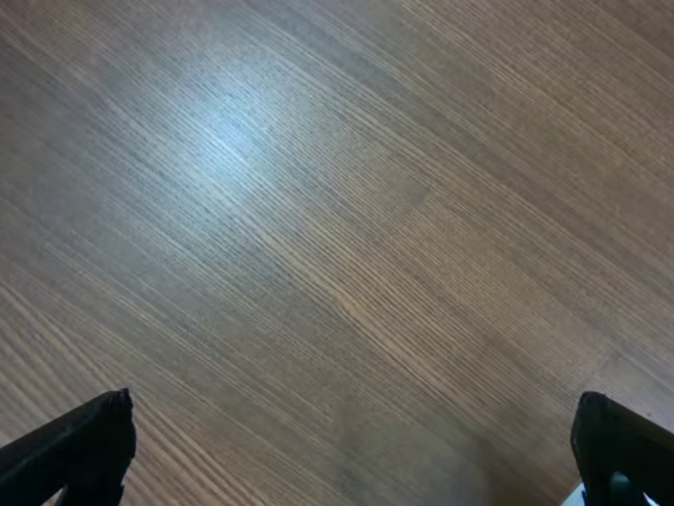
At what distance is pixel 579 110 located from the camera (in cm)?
30.5

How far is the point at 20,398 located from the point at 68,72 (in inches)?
8.44

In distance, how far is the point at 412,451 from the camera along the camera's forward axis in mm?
293

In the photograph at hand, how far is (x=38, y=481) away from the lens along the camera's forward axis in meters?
0.07

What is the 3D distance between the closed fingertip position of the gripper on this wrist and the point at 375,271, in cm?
20.7

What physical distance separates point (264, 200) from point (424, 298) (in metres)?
0.12

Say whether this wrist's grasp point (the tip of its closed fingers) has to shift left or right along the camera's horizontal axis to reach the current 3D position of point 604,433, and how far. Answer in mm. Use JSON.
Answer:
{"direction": "right", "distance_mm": 46}

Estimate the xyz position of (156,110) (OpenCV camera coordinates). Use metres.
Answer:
(-0.119, -0.094, 0.307)

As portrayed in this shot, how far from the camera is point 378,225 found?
30.1 centimetres

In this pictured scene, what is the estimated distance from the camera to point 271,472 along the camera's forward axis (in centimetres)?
29.3

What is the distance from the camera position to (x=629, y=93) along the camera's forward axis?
1.002ft

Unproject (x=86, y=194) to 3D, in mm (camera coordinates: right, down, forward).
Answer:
(-163, -38, 304)

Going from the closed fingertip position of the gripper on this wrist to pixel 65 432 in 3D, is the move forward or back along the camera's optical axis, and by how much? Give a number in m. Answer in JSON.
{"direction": "back", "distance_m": 0.019}

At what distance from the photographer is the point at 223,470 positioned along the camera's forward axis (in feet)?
0.96

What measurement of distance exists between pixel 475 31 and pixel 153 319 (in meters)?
0.29

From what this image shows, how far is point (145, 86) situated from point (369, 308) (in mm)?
209

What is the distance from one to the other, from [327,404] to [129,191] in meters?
0.19

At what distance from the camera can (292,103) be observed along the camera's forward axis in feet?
1.00

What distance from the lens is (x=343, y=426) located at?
294mm

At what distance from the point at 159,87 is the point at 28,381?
20.8 centimetres

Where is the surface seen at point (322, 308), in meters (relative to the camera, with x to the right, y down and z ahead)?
(-0.009, 0.036, 0.298)

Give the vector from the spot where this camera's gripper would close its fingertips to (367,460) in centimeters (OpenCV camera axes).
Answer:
(1.6, 10.0, 19.8)
